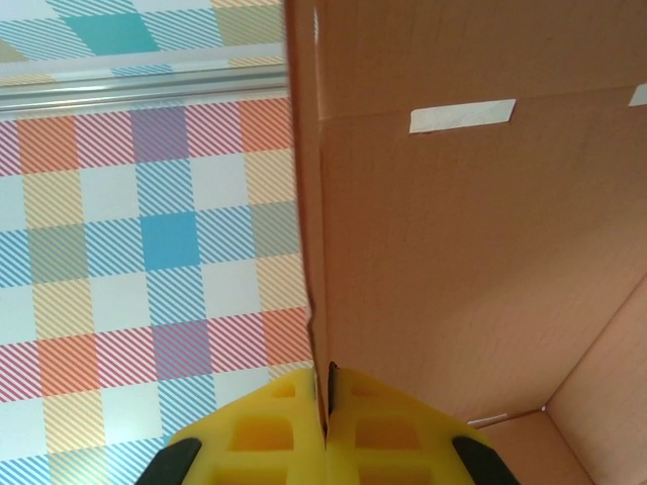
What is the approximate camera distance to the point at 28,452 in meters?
0.61

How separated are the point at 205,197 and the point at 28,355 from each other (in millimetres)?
367

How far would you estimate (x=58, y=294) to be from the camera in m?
0.62

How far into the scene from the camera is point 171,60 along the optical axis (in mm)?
582

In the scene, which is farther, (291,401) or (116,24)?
(116,24)

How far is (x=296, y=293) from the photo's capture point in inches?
25.63

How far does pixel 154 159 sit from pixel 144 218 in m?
0.10

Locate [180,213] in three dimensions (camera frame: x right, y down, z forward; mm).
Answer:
(-224, -49, 641)

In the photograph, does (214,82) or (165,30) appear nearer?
(165,30)

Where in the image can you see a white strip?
(462, 116)

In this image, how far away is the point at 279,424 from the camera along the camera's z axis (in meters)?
0.07

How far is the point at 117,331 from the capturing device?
0.62 m

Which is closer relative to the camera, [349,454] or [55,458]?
[349,454]

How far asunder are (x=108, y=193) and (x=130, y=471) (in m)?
0.44

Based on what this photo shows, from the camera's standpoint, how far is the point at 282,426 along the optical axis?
0.07m

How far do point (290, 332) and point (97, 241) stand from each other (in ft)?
1.12

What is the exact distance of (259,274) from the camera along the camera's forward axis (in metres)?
0.65

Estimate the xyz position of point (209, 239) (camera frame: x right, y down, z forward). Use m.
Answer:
(-0.176, -0.006, 0.643)
